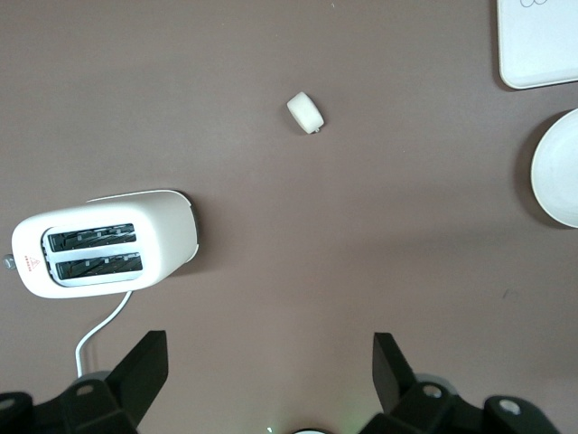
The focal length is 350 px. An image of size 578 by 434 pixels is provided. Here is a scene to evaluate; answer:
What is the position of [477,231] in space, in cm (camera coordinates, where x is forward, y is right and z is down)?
(59.8, 31.9, 1.9)

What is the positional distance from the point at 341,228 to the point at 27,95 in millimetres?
594

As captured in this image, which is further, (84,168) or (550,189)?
(84,168)

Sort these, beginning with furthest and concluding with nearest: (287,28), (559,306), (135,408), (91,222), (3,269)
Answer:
1. (3,269)
2. (559,306)
3. (287,28)
4. (91,222)
5. (135,408)

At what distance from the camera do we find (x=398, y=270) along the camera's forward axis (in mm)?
618

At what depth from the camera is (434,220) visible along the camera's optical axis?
23.58 inches

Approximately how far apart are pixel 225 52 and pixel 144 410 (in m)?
0.567

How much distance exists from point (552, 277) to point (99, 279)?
73.8 centimetres

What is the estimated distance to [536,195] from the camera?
1.865 feet

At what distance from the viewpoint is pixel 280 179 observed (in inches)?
23.75

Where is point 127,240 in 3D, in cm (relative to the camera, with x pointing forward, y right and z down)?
(49.3, -23.2, 2.7)

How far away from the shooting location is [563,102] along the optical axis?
1.822 ft

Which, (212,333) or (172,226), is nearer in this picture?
(172,226)

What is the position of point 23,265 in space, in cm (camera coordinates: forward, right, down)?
(49.1, -38.1, 6.3)

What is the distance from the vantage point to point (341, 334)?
0.645 metres

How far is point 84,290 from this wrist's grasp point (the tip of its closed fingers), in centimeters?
44.2

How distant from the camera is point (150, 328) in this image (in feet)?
2.190

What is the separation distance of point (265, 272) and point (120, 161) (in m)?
0.323

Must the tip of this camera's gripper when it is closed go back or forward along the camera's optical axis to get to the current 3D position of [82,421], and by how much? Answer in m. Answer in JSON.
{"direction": "back", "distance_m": 0.072}

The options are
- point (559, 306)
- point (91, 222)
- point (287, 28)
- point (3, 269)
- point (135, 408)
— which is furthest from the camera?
point (3, 269)

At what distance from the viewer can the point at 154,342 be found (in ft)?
0.454

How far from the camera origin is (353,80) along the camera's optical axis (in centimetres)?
56.8

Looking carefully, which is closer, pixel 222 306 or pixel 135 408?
pixel 135 408

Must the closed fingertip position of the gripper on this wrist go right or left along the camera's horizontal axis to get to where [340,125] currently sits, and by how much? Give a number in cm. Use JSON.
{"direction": "right", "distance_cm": 9.0}

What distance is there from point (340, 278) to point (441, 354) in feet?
0.773

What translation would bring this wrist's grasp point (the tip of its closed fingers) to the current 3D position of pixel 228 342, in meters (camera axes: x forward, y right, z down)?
(0.497, -0.111, 0.167)

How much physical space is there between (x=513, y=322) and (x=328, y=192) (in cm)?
40.7
